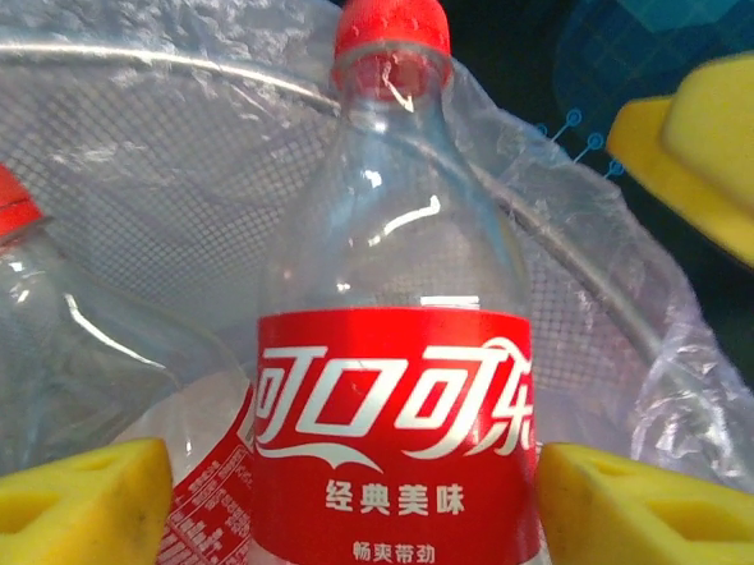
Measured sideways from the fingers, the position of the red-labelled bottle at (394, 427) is 0.3 in right.
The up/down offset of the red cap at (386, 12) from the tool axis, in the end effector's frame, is 3.0 in up.
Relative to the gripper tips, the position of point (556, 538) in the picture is lower.
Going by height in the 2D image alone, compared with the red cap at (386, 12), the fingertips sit lower.
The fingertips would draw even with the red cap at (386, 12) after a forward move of 2.1 in.
